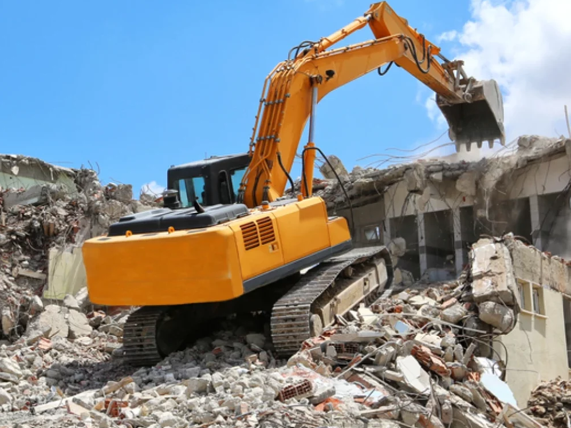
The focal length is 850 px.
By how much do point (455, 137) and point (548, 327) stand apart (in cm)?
323

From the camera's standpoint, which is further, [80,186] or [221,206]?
[80,186]

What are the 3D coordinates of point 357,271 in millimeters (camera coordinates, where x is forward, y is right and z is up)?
(10838, 890, -721)

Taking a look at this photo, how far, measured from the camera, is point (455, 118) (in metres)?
13.9

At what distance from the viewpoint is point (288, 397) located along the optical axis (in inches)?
283

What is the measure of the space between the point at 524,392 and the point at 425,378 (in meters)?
4.41

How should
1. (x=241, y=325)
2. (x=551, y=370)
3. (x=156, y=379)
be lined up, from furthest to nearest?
(x=551, y=370)
(x=241, y=325)
(x=156, y=379)

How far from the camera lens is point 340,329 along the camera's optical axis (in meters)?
9.25

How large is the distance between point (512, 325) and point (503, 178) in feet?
16.9

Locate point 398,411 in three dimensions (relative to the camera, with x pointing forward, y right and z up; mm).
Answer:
(7131, 916, -1614)

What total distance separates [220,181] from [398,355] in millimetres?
2887

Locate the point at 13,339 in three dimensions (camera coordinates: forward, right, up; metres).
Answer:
(10.82, -3.56, -1.65)

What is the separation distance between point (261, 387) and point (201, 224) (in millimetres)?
1994

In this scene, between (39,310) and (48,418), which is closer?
(48,418)

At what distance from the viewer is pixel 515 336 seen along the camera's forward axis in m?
11.6

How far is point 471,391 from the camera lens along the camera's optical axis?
28.0 feet

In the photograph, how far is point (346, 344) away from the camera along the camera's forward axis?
8.64 metres

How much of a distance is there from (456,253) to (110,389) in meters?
8.39

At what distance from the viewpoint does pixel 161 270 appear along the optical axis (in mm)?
8541

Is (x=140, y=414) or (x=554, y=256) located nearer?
(x=140, y=414)

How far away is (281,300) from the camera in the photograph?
29.9 feet

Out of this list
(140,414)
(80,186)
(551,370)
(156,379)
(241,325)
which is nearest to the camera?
(140,414)

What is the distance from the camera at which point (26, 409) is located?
25.7ft
